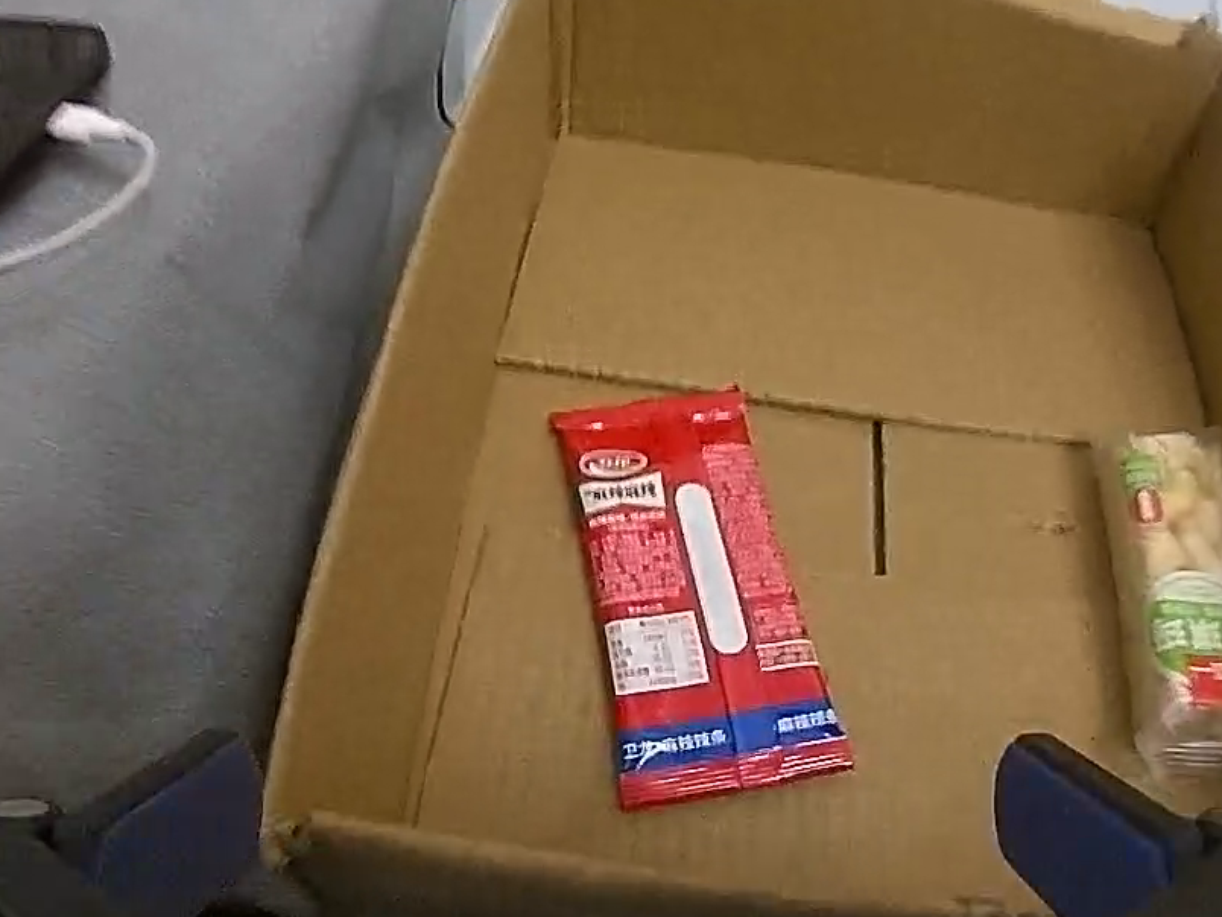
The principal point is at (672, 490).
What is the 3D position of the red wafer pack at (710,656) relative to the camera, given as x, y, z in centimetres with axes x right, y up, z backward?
[2.2, -5.4, -32.3]
